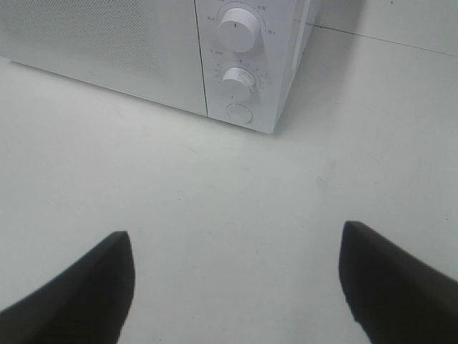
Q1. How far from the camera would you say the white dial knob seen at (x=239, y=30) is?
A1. Approx. 33.0 centimeters.

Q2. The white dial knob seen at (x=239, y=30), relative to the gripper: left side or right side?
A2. Right.

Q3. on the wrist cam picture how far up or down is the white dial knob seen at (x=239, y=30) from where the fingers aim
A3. Up by 6.5 centimeters.

